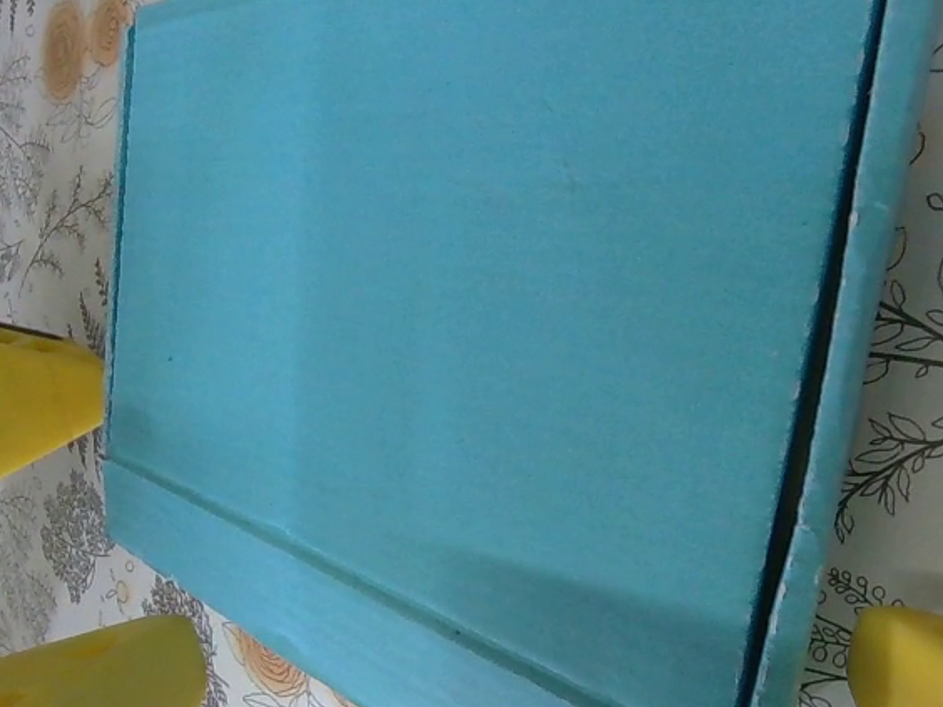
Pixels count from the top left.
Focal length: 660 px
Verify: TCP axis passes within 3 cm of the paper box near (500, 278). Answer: No
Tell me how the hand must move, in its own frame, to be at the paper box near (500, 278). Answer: 0.4 cm left / 4.3 cm up / 3.8 cm forward
